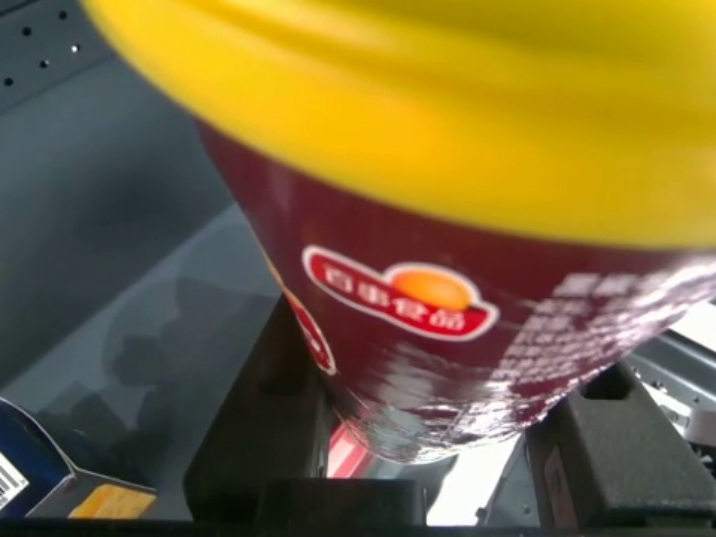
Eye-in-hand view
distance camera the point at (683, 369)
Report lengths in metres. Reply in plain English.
Looking through the camera, the point at (683, 369) is about 0.451m away.
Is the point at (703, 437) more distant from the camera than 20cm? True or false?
true
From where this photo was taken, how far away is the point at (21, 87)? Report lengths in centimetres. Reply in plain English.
In this image, the depth of the point at (21, 87) is roughly 32.1cm.
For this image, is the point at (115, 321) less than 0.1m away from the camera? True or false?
false
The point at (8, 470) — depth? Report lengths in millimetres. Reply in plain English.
The point at (8, 470) appears at a camera distance of 135mm.
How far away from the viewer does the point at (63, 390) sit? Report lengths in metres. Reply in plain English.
The depth of the point at (63, 390) is 0.229m.
